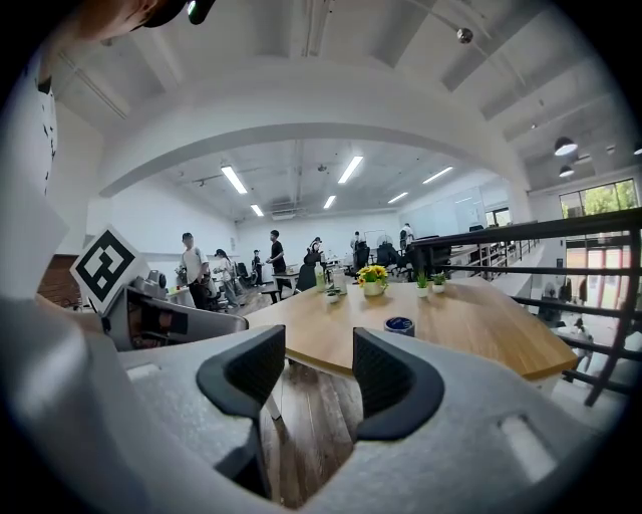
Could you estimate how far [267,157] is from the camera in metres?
2.98

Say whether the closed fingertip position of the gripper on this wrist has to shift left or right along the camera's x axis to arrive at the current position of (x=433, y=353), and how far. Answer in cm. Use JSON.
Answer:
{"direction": "right", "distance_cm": 5.5}

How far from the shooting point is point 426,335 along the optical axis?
1.158 feet

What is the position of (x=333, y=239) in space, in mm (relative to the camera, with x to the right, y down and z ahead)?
(578, -600, 5660)

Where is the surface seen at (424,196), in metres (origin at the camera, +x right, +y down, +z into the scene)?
(3.834, -2.125, 4.606)

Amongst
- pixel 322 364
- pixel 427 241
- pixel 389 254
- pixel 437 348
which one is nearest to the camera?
pixel 437 348

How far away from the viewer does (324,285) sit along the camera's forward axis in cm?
108.4

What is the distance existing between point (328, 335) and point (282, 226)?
18.082ft

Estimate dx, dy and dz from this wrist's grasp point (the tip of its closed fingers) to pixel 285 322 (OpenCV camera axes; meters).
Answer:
(-0.138, 0.245, 0.525)

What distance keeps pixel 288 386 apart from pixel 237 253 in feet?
17.86

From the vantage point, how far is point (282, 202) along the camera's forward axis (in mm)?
5594

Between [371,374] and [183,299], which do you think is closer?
[371,374]

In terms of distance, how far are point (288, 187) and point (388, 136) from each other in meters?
3.90

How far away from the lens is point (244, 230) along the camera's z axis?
18.391ft

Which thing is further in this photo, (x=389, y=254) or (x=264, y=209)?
(x=264, y=209)

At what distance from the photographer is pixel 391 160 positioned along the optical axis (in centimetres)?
361.1

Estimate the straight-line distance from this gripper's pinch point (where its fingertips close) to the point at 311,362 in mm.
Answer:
373

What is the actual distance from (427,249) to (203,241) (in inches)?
195.52

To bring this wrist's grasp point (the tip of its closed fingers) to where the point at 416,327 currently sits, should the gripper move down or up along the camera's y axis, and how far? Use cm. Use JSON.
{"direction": "down", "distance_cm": 17.9}

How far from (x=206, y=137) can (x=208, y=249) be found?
3.91 metres

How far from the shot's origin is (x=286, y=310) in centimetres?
78.5

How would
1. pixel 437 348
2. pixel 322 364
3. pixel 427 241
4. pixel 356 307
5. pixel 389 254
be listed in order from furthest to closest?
pixel 389 254, pixel 427 241, pixel 356 307, pixel 322 364, pixel 437 348

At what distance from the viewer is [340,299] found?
0.84 m

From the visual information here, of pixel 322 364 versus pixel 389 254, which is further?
pixel 389 254

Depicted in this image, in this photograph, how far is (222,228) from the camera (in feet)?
16.03

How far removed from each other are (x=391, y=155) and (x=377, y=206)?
254.8 centimetres

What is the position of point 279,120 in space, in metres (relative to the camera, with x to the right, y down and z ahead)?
(-0.324, -1.126, 1.007)
